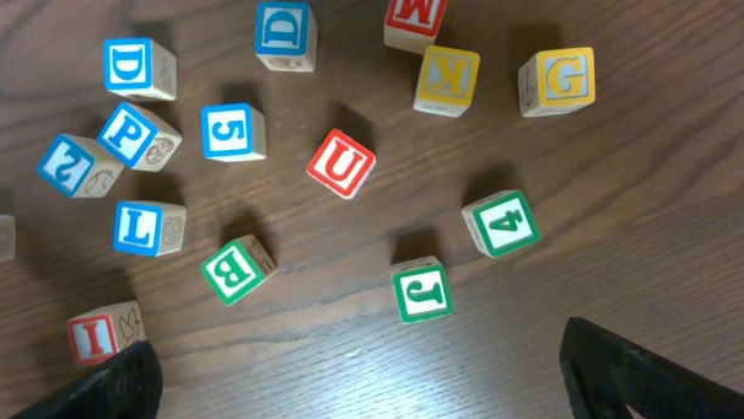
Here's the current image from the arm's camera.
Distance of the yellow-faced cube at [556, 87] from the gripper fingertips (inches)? 7.8 in.
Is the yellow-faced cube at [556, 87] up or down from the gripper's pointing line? Up.
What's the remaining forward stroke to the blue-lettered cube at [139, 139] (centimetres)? 16.4 cm.
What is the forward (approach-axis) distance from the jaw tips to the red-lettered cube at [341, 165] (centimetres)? 14.9 cm.
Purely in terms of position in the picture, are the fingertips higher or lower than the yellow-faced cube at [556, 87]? Lower.
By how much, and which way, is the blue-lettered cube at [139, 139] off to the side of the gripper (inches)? Left: 5.0 in.
